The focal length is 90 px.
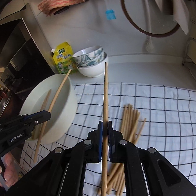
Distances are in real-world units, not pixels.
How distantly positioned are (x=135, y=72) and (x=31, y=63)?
0.540 metres

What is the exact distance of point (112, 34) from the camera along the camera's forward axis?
1.056 ft

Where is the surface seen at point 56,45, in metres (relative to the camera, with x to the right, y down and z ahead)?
(-0.221, -0.277, 0.391)

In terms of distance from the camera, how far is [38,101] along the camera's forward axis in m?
0.391

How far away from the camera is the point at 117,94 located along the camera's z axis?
0.294 metres

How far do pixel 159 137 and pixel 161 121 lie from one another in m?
0.046

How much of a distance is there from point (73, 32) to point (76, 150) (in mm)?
443

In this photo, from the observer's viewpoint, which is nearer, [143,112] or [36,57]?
[143,112]

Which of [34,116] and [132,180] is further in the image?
[34,116]

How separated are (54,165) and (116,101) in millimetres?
257

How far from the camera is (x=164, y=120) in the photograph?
200 mm

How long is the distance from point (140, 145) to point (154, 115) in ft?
0.306

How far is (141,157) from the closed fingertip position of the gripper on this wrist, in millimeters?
73

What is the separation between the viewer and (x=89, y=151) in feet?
0.225

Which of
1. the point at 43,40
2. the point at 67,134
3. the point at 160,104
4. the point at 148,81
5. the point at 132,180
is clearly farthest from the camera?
the point at 43,40

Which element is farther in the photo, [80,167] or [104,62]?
[104,62]

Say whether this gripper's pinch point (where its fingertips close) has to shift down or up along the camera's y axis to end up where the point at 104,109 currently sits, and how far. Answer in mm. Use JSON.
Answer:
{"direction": "up", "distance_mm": 26}

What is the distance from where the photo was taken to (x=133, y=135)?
0.671ft

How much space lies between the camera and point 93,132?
0.307 feet

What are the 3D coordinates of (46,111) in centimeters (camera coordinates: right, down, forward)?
(-10.5, 2.6, 16.7)

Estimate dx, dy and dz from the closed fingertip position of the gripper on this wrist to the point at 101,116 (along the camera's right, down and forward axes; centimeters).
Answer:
(0.1, 1.1, 14.3)

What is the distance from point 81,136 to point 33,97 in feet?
1.054

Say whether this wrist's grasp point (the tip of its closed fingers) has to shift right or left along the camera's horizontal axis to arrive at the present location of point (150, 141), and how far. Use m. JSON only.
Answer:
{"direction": "right", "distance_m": 0.117}

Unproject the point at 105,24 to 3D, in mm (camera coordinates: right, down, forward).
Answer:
(23, -298, 289)

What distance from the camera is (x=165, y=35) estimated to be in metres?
0.201

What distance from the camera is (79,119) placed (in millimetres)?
289

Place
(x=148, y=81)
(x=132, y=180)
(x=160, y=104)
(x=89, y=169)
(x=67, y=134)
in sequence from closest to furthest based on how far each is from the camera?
(x=132, y=180) → (x=89, y=169) → (x=160, y=104) → (x=67, y=134) → (x=148, y=81)
